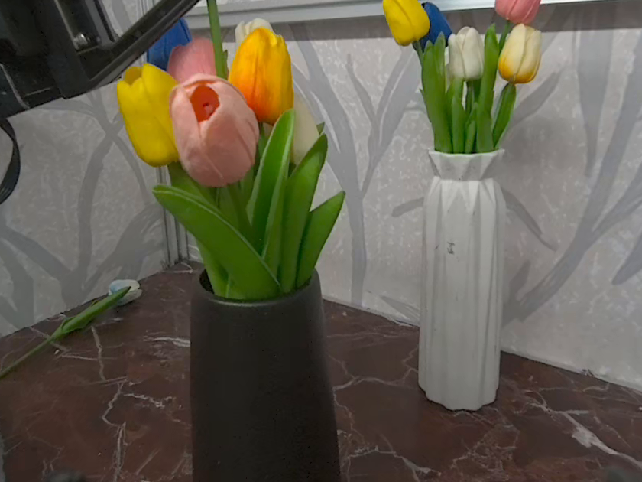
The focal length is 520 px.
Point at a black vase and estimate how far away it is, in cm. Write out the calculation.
Location: (266, 451)
Opposite edges: (193, 466), (338, 457)
Size in pixels = sqrt((338 - 193)^2 + (466 - 457)^2) = 145 px
True size ≈ 8.2 cm
Distance = focal length * true size / size in pixels = 520 * 8.2 / 145 = 29.4 cm
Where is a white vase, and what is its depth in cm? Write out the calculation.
Location: (465, 196)
Opposite edges: (457, 409), (467, 155)
Size in pixels = sqrt((467 - 457)^2 + (409 - 155)^2) = 254 px
True size ≈ 23.9 cm
Distance = focal length * true size / size in pixels = 520 * 23.9 / 254 = 48.9 cm
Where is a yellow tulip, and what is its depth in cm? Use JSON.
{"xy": [144, 90], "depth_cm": 22.2}
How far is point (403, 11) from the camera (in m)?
0.436
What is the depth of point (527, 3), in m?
0.427
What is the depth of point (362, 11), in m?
0.648
